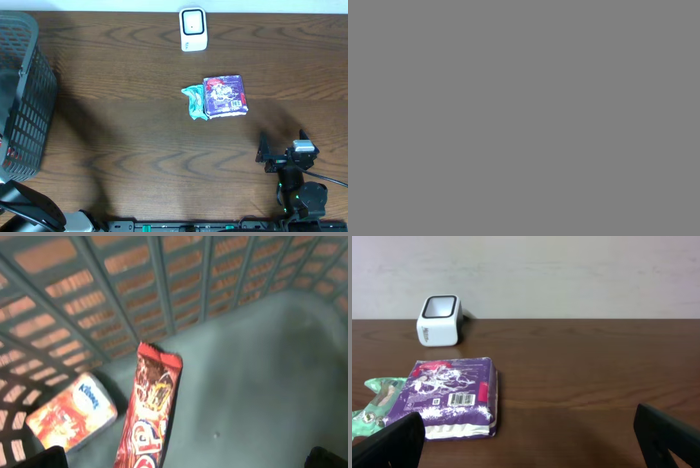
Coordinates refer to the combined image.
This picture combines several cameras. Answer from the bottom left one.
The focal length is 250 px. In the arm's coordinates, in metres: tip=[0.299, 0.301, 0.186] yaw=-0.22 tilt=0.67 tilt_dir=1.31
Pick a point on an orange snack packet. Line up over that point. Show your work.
Orange snack packet: pixel (72, 412)
Where the gripper would land: (178, 439)
Error right in the image ≈ -0.103 m
Error up in the image ≈ 0.024 m
Image right, in the arm's axes = (cos(yaw), sin(yaw)) = (cos(-0.22), sin(-0.22)) = (0.976, -0.218)
Image up, in the arm's axes = (-sin(yaw), cos(yaw)) = (0.218, 0.976)
Move = error right * image right + error up * image up = -0.103 * (0.976, -0.218) + 0.024 * (0.218, 0.976) = (-0.095, 0.046) m
Goal = tip + move = (0.299, 0.301) + (-0.095, 0.046) = (0.204, 0.347) m
Length of the move = sqrt((-0.095)^2 + 0.046^2) = 0.106 m
Lined up to begin with (within 0.02 m)? 0.106 >= 0.02, so no
